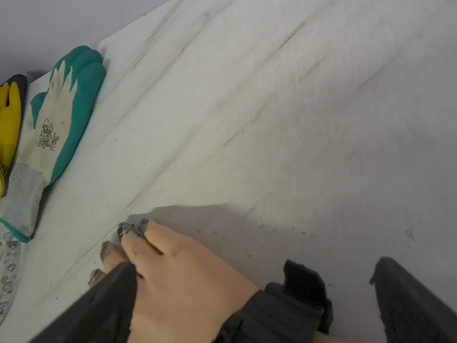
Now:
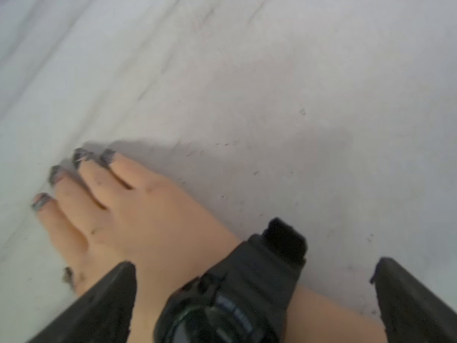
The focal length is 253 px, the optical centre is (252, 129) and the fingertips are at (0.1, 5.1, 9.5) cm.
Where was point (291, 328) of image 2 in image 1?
out of view
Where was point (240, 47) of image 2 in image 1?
[342, 118]
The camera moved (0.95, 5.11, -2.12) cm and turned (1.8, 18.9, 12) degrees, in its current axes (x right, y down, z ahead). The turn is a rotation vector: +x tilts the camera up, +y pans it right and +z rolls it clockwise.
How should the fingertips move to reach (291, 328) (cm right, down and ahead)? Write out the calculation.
In image 1: out of view, so can't triangulate
Depth by eye ≈ 10.2 cm
Right of the camera ≈ 1.6 cm
Down from the camera ≈ 7.5 cm
Offset = (right, down, depth) - fingertips = (1.6, 7.5, 10.2) - (0.1, 5.1, 9.5) = (1.5, 2.4, 0.7) cm
Between the fingers? no
